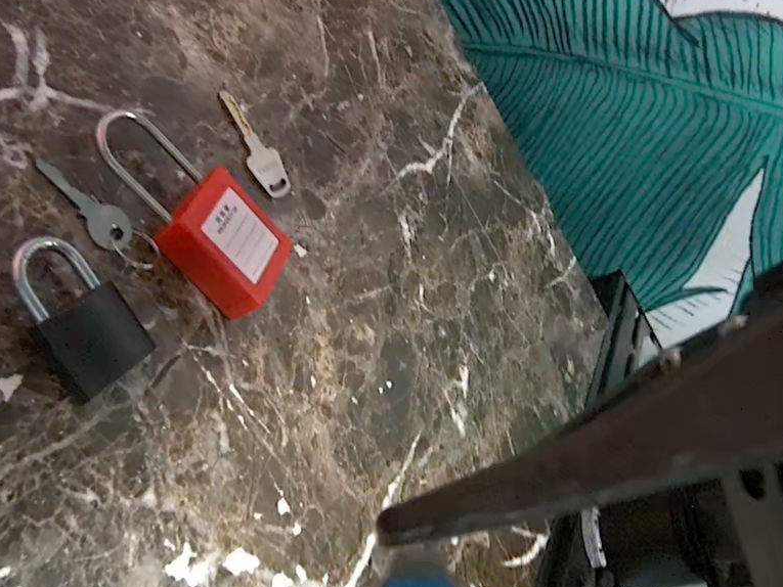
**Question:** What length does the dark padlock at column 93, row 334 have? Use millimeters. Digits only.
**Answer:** 53

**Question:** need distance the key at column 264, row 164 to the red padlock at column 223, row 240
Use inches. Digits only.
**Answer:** 2.9

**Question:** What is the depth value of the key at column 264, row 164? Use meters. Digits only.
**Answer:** 0.333

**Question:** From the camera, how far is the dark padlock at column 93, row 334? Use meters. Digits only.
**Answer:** 0.226

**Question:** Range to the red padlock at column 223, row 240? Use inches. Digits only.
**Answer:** 10.7

